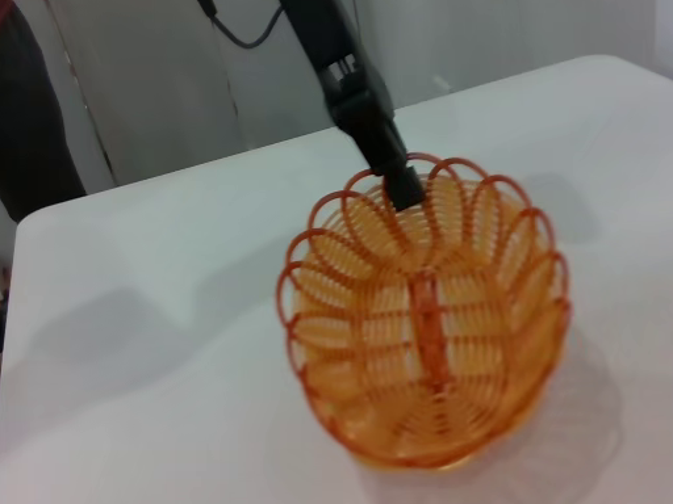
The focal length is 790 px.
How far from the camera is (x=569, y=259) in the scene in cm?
54.4

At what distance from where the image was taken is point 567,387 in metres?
0.440

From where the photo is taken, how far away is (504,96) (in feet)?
2.623

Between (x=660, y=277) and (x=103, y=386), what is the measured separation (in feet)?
1.174

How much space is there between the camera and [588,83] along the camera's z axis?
31.40 inches

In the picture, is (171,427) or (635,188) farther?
(635,188)

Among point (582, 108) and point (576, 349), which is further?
point (582, 108)

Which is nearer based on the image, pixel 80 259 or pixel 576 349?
pixel 576 349

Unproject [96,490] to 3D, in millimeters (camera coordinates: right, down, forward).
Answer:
(-126, 126, 421)

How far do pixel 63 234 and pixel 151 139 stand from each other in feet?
3.436

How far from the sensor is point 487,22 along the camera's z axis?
122.1 cm

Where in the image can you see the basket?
(427, 319)

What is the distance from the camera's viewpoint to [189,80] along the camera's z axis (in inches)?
63.60

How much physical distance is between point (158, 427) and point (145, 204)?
0.293 metres

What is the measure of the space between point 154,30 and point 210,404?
1.228 m

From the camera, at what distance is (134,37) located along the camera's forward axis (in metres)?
1.546

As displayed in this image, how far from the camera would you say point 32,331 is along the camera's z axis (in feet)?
1.830

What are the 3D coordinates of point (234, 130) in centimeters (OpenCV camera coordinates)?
(-21.8, -26.0, 169.9)
